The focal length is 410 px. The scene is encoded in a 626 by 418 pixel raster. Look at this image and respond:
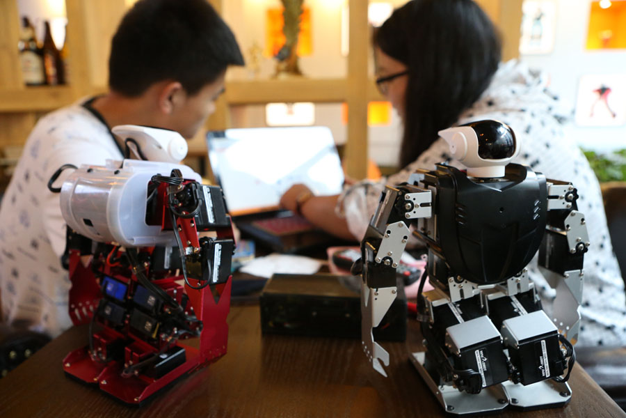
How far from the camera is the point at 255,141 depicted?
4.69 feet

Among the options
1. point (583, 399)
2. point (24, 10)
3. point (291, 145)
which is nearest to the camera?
point (583, 399)

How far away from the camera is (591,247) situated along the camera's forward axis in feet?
3.13

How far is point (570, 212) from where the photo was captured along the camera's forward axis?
0.59m

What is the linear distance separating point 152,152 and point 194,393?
1.15 feet

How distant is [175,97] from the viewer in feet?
3.62

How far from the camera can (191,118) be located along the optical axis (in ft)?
3.79

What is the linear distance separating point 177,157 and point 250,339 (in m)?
0.33

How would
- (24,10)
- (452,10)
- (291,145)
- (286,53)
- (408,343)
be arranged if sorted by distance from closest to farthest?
(408,343)
(452,10)
(291,145)
(286,53)
(24,10)

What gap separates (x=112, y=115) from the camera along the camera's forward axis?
113 centimetres

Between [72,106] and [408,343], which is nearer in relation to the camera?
[408,343]

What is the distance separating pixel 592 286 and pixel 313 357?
707 millimetres

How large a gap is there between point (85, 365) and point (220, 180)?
0.80m

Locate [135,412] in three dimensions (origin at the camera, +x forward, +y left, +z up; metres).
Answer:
(0.54, 0.23, -0.26)

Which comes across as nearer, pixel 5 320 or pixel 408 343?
pixel 408 343

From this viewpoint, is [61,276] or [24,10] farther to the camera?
[24,10]

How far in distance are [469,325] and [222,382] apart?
36 cm

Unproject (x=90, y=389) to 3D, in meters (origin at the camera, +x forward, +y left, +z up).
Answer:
(0.58, 0.32, -0.26)

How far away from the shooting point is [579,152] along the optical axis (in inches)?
39.4

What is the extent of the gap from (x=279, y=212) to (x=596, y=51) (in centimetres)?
328

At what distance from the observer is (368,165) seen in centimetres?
176

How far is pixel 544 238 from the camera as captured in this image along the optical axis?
0.64 meters

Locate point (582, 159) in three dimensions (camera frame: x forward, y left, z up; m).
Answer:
(1.00, -0.65, 0.12)
